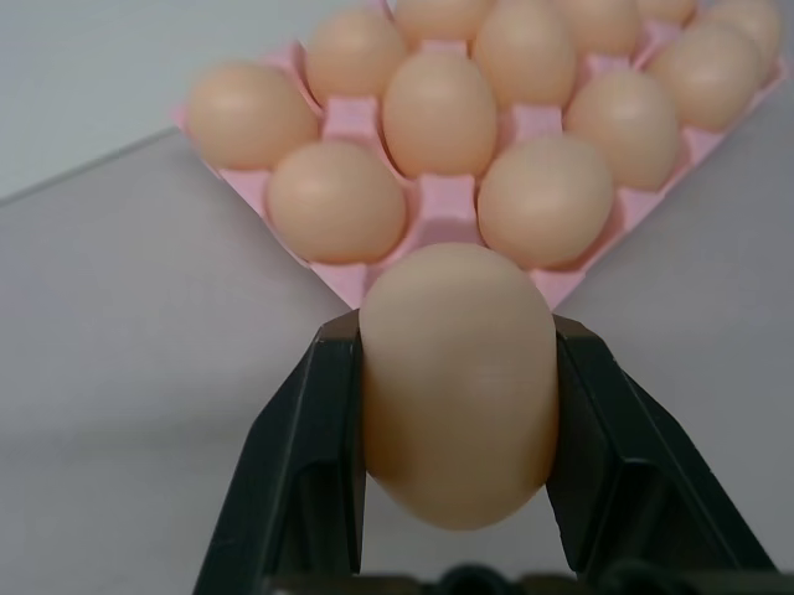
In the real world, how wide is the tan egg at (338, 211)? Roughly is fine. 4cm
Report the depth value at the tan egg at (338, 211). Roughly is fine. 14cm
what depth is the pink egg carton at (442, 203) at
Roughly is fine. 15cm
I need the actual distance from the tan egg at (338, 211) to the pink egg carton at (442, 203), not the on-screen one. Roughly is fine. 3cm
